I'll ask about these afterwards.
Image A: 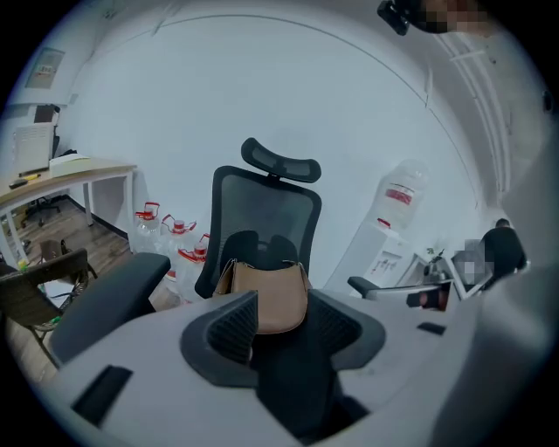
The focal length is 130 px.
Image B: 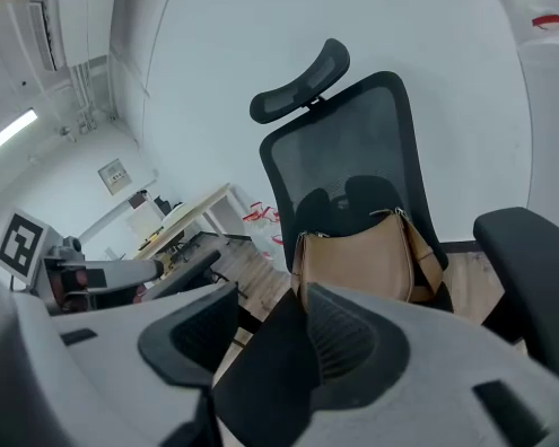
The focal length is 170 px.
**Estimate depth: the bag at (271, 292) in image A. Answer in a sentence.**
The distance from the camera to the bag at (271, 292) in image A is 43.0 centimeters.

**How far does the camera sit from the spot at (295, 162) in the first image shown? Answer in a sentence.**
The spot at (295, 162) in the first image shown sits 57.7 centimeters from the camera.

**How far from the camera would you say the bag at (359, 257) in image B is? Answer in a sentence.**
The bag at (359, 257) in image B sits 37.7 centimeters from the camera.

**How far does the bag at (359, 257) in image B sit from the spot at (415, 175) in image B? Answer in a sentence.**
A string stretched from the spot at (415, 175) in image B to the bag at (359, 257) in image B would measure 23.1 centimeters.

